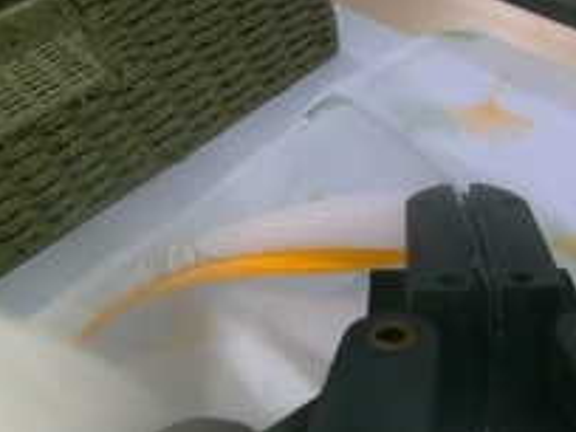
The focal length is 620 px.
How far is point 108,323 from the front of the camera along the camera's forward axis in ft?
1.054

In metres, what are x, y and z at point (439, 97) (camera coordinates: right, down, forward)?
(0.096, -0.076, 0.380)

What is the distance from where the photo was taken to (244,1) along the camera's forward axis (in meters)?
0.372

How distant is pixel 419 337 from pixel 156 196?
32.7cm

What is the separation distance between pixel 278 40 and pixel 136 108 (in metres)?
0.099

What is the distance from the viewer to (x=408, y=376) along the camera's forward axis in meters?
0.063

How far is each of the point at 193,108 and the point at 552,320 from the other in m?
0.334

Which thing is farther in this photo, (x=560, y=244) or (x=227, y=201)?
(x=227, y=201)

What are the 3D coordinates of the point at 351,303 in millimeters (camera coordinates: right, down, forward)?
(31, 41, 292)

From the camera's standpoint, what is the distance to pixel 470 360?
3.08 inches

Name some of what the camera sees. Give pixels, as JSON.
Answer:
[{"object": "orange-edged hem", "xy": [278, 244]}]

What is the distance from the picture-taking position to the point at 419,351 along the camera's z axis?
0.067m

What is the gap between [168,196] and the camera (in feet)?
1.249

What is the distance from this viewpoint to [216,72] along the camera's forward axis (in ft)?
1.261

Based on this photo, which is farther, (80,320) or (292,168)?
(292,168)

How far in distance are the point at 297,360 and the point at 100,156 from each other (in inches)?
6.72

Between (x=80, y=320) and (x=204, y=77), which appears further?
(x=204, y=77)

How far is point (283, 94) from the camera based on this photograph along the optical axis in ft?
1.379
